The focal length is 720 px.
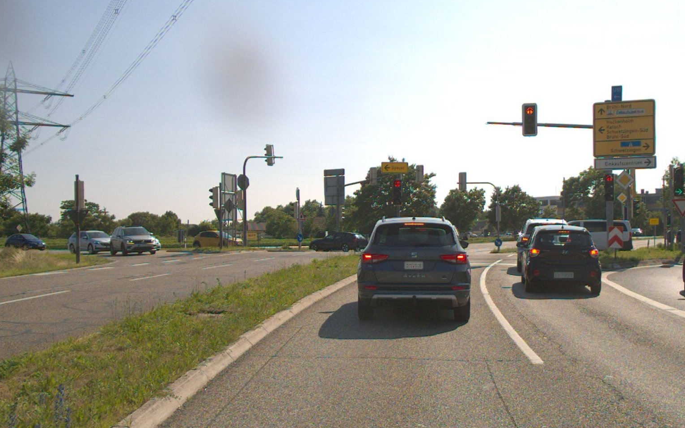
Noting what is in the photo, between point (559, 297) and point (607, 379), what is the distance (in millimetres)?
7753

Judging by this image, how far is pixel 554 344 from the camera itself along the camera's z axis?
918cm

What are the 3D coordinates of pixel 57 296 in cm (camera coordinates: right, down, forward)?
(-586, 162, 1510)

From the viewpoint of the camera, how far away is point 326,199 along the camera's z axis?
60.3m

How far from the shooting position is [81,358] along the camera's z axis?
7.24m

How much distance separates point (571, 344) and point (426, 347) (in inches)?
76.2

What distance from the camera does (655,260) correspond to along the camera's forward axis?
26.5m

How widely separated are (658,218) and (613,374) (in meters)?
70.2

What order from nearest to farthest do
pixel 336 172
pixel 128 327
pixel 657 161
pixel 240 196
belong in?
pixel 128 327
pixel 657 161
pixel 240 196
pixel 336 172

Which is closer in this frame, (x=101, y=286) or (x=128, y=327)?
(x=128, y=327)

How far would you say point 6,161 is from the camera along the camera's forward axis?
2186 centimetres

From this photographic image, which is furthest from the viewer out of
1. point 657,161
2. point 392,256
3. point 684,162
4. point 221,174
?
point 684,162

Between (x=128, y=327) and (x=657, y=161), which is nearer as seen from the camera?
(x=128, y=327)

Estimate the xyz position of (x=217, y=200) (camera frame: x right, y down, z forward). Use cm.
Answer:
(-691, -71, 4045)

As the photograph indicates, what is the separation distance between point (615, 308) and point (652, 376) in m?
6.26

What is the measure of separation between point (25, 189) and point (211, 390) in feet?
59.8

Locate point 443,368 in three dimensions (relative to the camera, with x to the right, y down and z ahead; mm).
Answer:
(1072, 1565, 7629)

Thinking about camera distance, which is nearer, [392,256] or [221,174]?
[392,256]

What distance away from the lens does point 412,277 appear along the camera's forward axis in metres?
10.8

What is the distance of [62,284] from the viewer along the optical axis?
1794 centimetres

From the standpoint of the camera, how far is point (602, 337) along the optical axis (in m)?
9.72

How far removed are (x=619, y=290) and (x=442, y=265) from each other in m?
7.82

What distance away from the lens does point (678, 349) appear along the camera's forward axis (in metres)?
8.81
